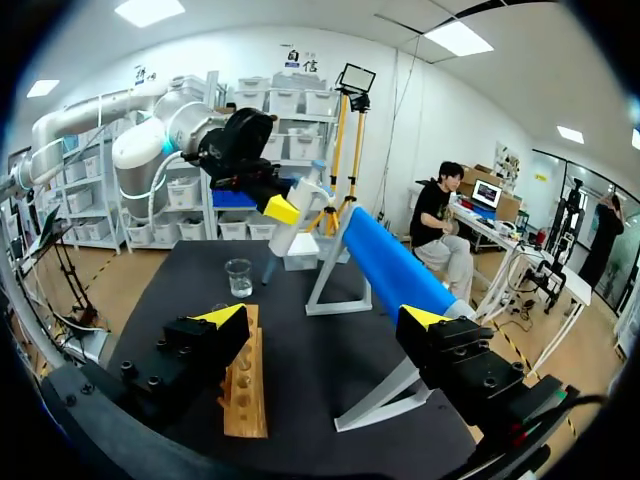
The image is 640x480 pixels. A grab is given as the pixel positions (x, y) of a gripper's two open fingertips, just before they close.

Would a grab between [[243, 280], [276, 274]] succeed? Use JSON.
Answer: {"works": false, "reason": "finger_hits_object"}

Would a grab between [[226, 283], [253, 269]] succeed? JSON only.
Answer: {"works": true}

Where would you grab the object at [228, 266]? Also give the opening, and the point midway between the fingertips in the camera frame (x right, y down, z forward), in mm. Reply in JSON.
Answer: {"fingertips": [[223, 277], [255, 273]], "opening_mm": 86, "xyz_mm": [-213, 105, 496]}

